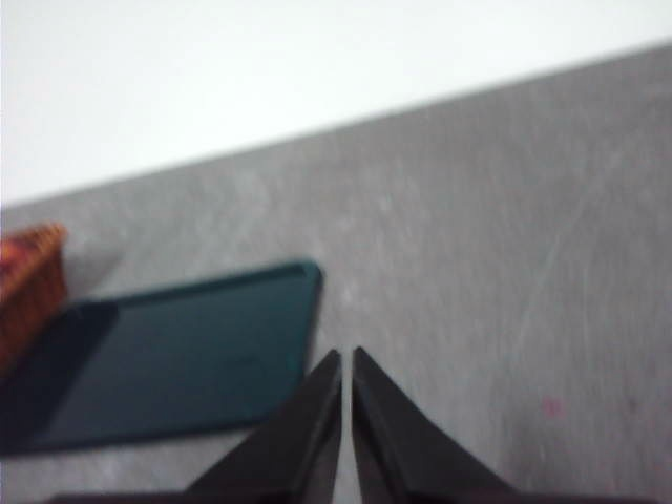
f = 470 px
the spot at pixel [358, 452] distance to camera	4 inches
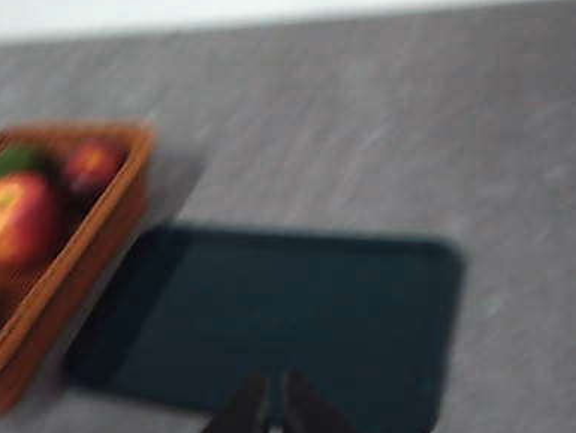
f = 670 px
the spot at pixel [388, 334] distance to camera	17 inches
